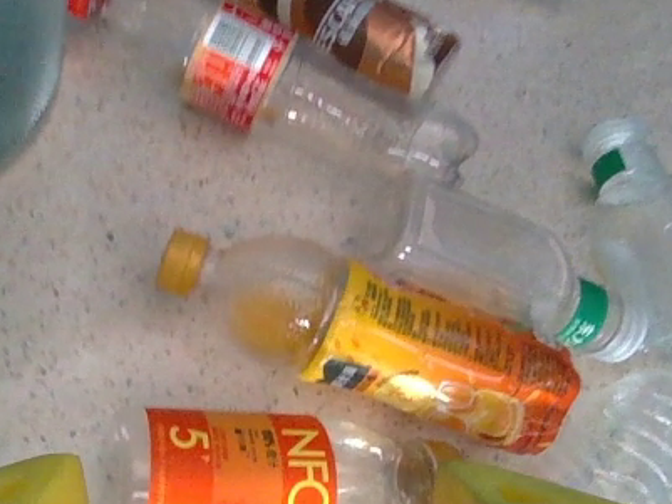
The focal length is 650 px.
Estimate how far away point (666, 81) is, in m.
0.52
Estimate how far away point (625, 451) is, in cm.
34.4
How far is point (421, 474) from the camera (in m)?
0.30
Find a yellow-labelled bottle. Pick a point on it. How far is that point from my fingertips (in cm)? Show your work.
Where the fingertips would meet: pixel (256, 493), depth ≈ 9.3 cm
Yellow-labelled bottle: pixel (309, 308), depth ≈ 28.9 cm
Ahead = object depth - fingertip depth = 28.9 - 9.3 = 19.6 cm
Right of the fingertips ≈ 2.6 cm
Down from the fingertips ≈ -1.0 cm
Distance = √(ahead² + right² + down²) = √(19.6² + 2.6² + (-1.0)²) = 19.8 cm
